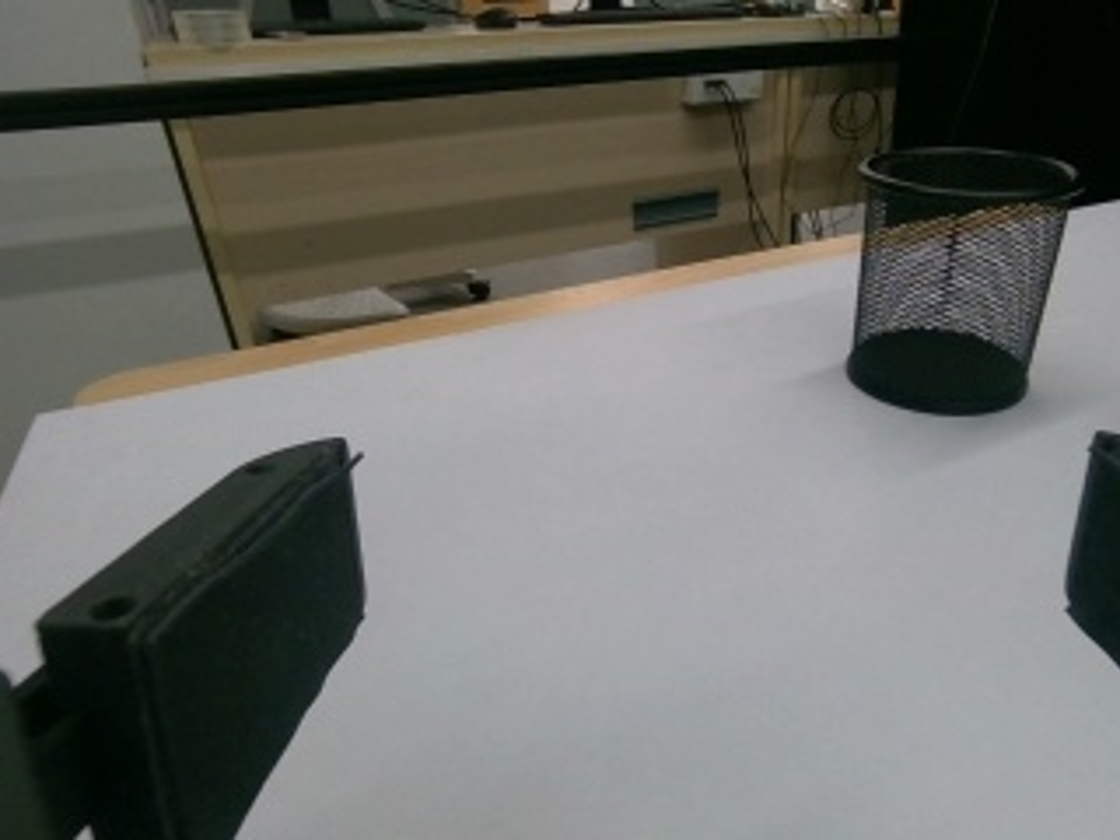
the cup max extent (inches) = 5
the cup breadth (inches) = 3
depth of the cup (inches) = 12
